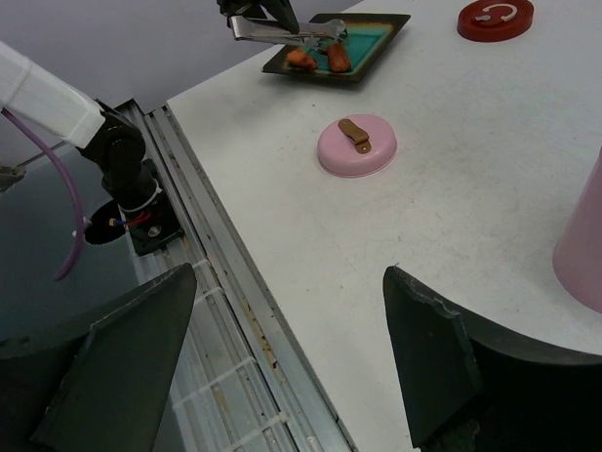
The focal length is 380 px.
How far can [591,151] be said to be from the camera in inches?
17.29

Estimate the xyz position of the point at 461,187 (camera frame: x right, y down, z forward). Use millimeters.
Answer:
(191, -46, 454)

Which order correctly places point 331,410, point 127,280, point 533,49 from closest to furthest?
point 331,410, point 127,280, point 533,49

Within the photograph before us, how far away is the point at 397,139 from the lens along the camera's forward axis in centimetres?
53.3

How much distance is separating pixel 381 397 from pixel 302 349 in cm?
8.9

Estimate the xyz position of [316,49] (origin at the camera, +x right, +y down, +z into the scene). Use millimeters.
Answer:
(28, -314, 681)

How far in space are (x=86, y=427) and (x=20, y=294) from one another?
0.581 m

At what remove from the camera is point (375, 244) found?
1.432 ft

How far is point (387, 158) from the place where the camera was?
0.502 metres

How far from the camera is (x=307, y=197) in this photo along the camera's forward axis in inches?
20.01

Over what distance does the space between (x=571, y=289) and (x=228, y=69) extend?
0.704m

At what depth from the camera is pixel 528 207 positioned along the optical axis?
0.416m

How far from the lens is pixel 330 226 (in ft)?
1.536

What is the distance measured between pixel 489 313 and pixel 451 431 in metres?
0.313

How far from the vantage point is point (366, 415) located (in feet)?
1.081

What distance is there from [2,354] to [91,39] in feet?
2.618

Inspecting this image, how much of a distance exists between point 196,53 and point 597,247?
769 millimetres

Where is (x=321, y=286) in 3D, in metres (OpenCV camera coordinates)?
(0.023, 0.067, 0.421)

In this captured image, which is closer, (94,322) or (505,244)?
(94,322)

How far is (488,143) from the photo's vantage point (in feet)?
1.594

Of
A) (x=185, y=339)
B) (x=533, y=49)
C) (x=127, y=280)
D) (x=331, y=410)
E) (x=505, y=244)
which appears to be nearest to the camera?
(x=331, y=410)

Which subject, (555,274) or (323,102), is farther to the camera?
(323,102)

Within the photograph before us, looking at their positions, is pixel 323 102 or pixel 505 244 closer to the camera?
pixel 505 244
